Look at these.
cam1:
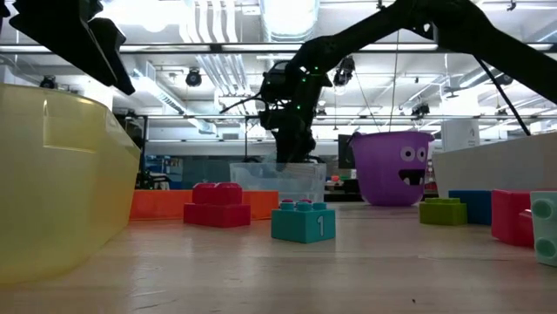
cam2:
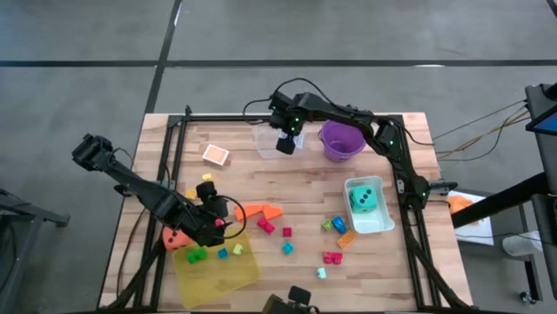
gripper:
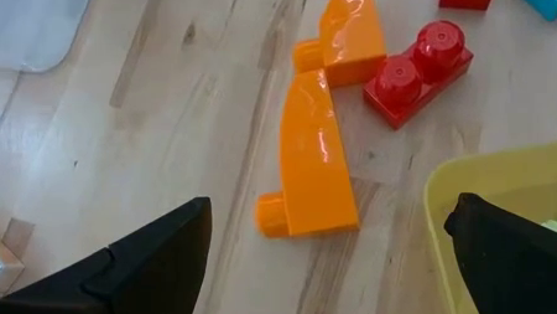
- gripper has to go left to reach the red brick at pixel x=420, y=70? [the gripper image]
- no
